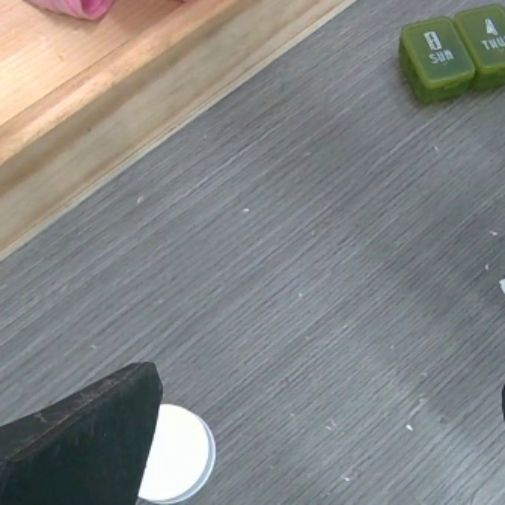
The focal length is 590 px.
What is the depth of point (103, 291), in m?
0.28
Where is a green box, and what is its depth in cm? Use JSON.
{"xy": [436, 61], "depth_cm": 29.4}
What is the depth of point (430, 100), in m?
0.31
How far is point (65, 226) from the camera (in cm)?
28.7
